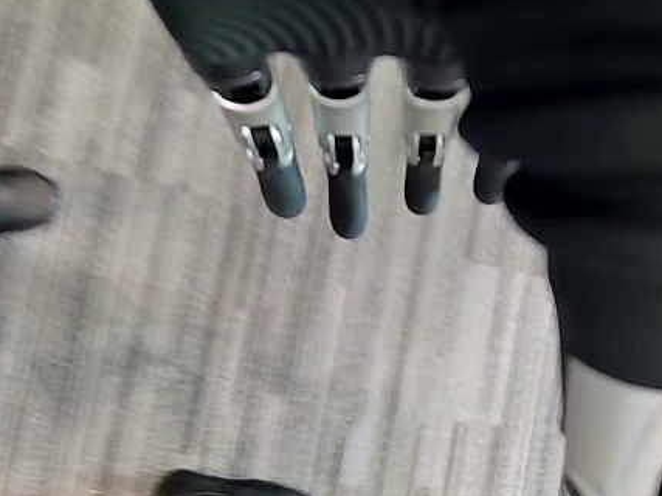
The spot at x=346, y=169 lies at roughly 6.5 in from the camera.
The spot at x=273, y=363 lies at roughly 23.4 in from the camera.
Seen from the camera, the spot at x=647, y=110 lies at a depth of 1.8 in.
The vector from the spot at x=273, y=363 to the spot at x=224, y=385 has a length of 2.5 in.
